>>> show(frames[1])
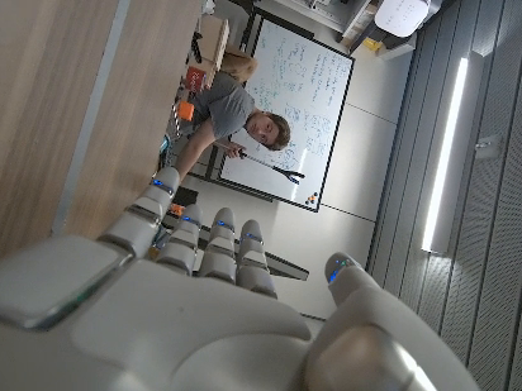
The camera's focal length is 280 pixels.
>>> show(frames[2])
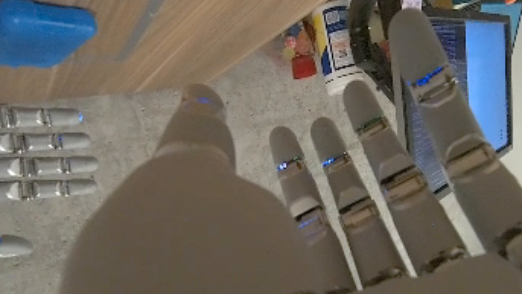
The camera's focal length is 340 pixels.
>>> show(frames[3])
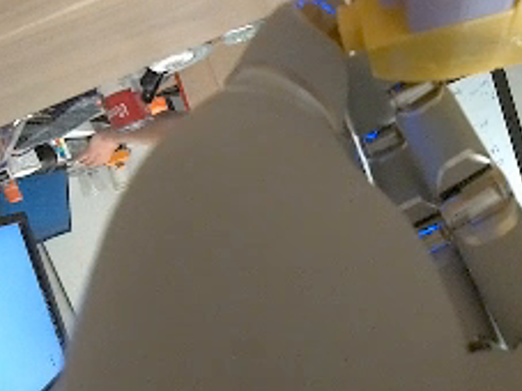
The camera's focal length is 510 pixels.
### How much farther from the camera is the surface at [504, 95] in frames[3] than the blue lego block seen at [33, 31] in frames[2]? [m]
1.52

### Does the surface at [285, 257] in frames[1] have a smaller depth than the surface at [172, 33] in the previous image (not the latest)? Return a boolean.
false

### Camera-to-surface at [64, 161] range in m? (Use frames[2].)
0.37

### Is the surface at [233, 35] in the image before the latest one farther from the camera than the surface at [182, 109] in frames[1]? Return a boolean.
false

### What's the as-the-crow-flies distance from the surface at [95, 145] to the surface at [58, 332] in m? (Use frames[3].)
0.60

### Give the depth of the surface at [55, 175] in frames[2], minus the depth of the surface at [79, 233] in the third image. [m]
-1.86

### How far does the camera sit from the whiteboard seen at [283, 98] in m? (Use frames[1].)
2.16

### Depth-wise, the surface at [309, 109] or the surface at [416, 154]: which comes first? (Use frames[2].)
surface at [416, 154]

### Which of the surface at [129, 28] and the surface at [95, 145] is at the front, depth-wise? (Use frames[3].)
surface at [129, 28]

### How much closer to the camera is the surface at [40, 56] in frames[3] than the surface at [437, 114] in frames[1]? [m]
1.77

